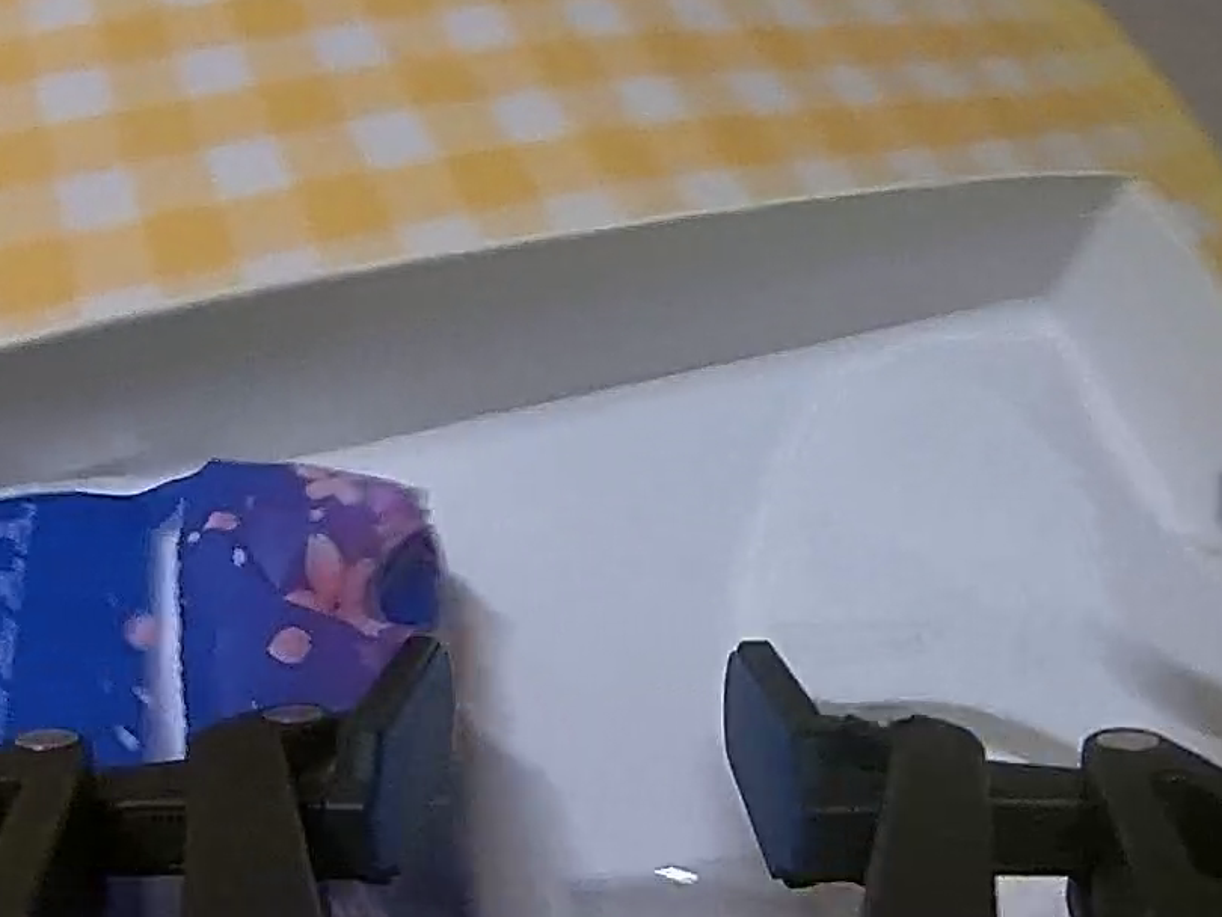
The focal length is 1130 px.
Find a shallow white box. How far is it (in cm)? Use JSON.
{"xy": [934, 444], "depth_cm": 26.4}
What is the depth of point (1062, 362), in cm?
29.4
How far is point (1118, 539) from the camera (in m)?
0.265
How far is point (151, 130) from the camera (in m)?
0.266
